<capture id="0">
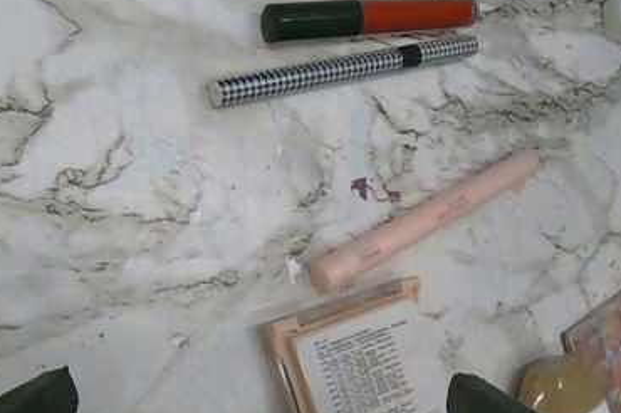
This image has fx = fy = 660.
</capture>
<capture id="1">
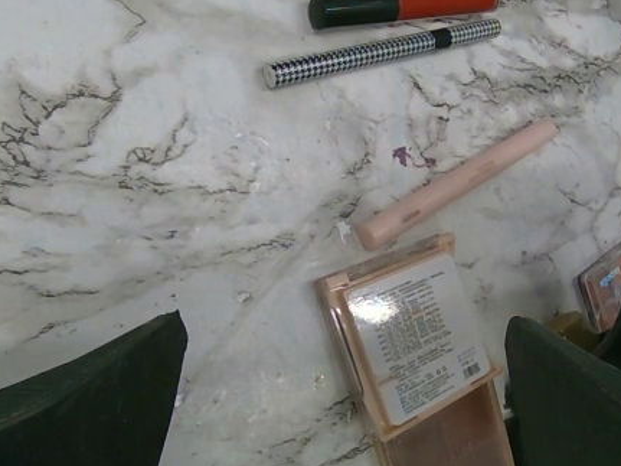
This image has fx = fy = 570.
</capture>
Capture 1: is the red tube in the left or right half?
right
